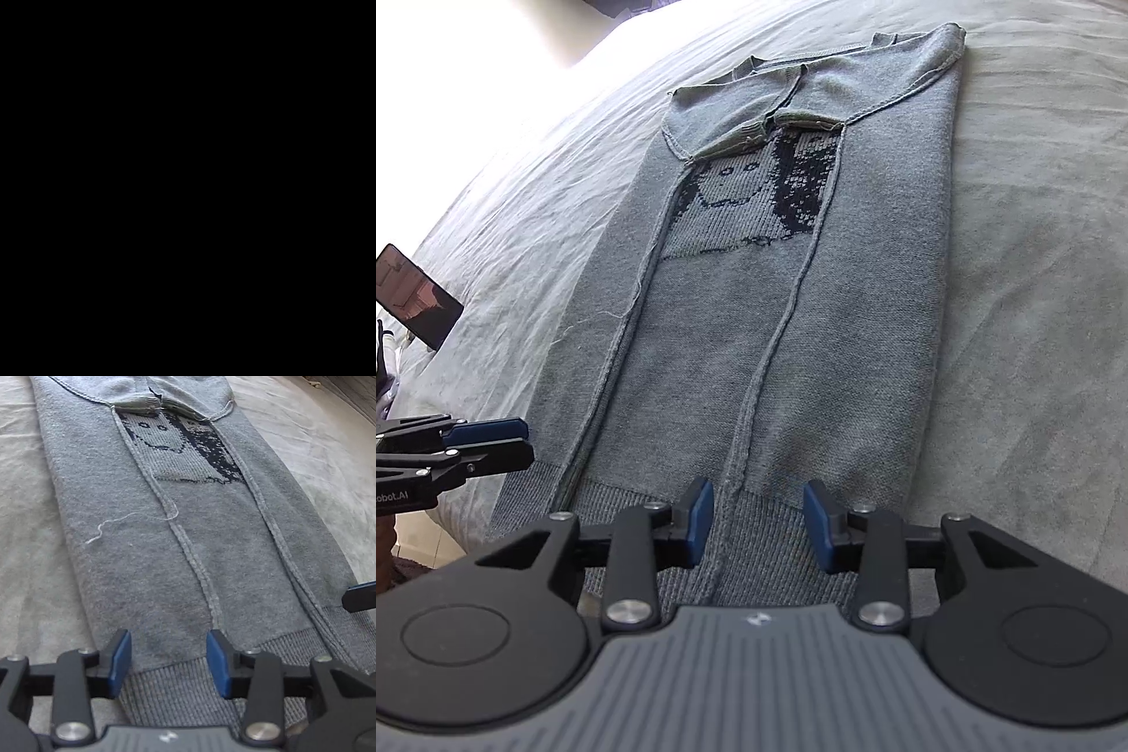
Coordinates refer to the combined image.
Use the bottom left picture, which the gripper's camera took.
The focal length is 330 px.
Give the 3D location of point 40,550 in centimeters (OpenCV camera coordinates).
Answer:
(-9.4, -0.8, 19.4)

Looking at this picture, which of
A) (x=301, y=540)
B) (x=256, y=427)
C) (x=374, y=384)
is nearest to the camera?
(x=301, y=540)

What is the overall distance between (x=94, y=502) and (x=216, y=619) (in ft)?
0.38

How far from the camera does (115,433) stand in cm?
28.2

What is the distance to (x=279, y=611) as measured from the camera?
0.24m

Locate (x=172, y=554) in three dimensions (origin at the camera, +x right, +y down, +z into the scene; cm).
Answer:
(-1.0, -0.6, 22.2)

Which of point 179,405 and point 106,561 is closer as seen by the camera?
point 106,561

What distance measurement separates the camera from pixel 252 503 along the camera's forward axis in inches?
12.40

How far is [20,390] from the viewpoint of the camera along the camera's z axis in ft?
0.95

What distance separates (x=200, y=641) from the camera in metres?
0.19

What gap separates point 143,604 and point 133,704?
0.06 meters

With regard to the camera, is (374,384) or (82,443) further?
(374,384)

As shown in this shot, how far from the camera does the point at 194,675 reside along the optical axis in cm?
17.3

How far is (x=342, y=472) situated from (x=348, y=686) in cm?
51.7

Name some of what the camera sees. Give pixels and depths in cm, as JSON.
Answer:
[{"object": "ribbed hem", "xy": [184, 688], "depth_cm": 16.6}, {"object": "grey knitted sweater", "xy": [184, 531], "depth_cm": 23.4}]

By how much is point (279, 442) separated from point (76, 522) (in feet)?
1.22

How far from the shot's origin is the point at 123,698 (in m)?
0.15

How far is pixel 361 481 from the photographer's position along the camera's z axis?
0.52 meters
